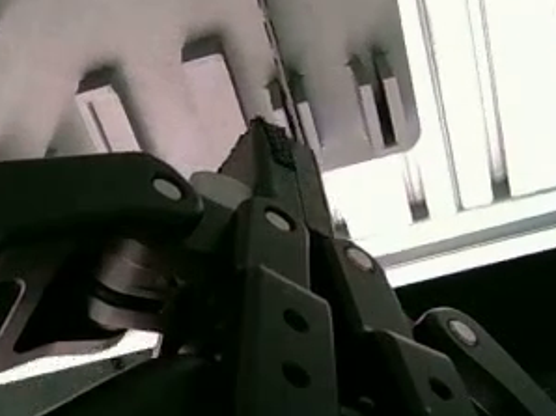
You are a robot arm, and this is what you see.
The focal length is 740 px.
Could you figure out which of the spot at pixel (284, 153) and the spot at pixel (222, 36) is farther away?
spot at pixel (222, 36)
Camera distance of the spot at pixel (301, 198) (cm)? Just the number.
14.6
Which is farther away in this picture, the spot at pixel (403, 90) or the spot at pixel (288, 198)?
spot at pixel (403, 90)
What's the as-the-crow-flies distance from the spot at pixel (364, 6) to the spot at pixel (301, 198) (cm)? Just the number.
17.8
Less than 20 cm from the camera: is that where the spot at pixel (4, 120) is?
No
